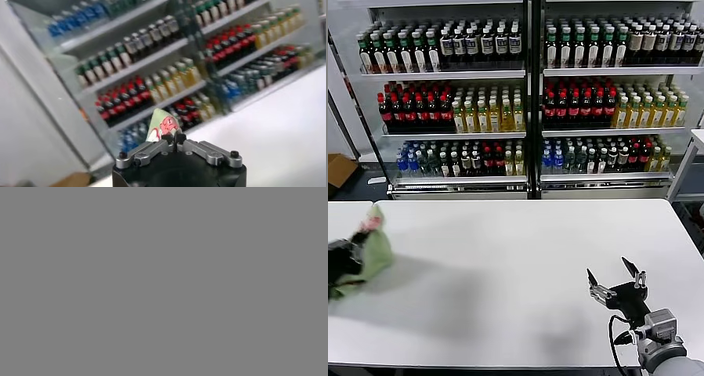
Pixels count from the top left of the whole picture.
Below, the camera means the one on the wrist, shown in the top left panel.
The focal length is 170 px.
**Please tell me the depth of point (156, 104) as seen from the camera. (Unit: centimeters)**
The camera is 136.7 cm from point (156, 104).

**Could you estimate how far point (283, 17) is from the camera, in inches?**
Somewhere near 53.4 in.

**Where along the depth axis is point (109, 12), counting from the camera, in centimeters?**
Estimated at 118.6 cm.

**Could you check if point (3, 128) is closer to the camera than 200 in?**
yes

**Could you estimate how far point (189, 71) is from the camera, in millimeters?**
Estimated at 1358 mm.

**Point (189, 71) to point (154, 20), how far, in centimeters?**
Roughly 56.4 cm.

